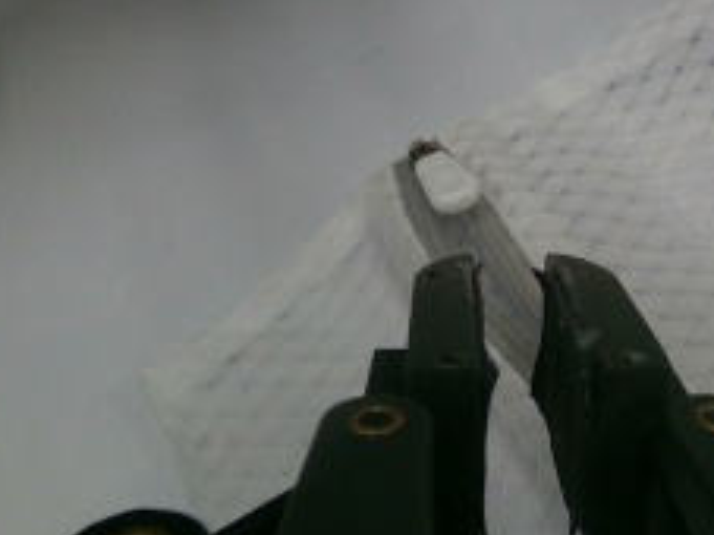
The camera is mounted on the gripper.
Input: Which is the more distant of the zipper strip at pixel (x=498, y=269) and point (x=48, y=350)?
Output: Point (x=48, y=350)
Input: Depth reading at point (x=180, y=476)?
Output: About 16.1 cm
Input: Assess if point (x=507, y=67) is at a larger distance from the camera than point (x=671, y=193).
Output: Yes
